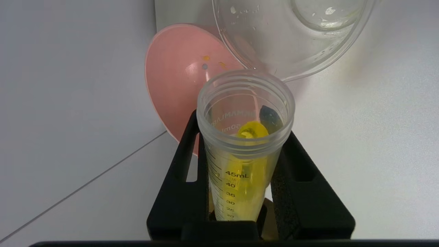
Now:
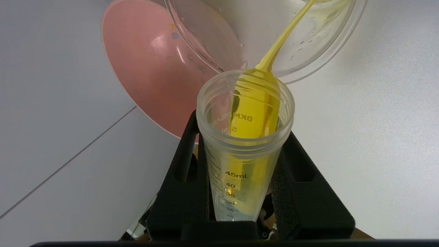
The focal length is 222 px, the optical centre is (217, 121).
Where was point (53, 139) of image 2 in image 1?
[83, 155]
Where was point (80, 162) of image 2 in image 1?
[100, 184]
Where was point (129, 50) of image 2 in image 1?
[165, 74]
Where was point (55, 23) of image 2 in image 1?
[107, 51]
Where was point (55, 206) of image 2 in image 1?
[69, 227]
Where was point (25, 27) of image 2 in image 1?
[85, 51]
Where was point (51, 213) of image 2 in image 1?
[63, 235]
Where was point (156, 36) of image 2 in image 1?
[191, 63]
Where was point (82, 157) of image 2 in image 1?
[103, 178]
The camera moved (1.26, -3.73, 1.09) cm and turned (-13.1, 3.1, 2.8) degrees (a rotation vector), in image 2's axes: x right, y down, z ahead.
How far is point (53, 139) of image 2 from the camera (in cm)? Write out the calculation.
In image 1: (83, 155)
Lens distortion: small
Corrected for the turn = (83, 155) rotated by (13.1, -3.1, -2.8) degrees = (68, 111)
Shift in y = 111 - 139 = -28 px
Pixels from centre = 111 - 121 = -10 px
Depth = (focal length * move down - pixels from centre * move ahead) / shift = (222 * (-3.73) - (-10) * 1.09) / (-28) = (-828.06 - (-10.9)) / (-28) = -817.16 / (-28) = 29.2 cm
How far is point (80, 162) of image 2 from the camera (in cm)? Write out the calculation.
In image 1: (100, 184)
Lens distortion: small
Corrected for the turn = (100, 184) rotated by (13.1, -3.1, -2.8) degrees = (91, 138)
Shift in y = 138 - 162 = -24 px
Pixels from centre = 138 - 121 = 17 px
Depth = (focal length * move down - pixels from centre * move ahead) / shift = (222 * (-3.73) - 17 * 1.09) / (-24) = (-828.06 - 18.53) / (-24) = -846.59 / (-24) = 35.3 cm
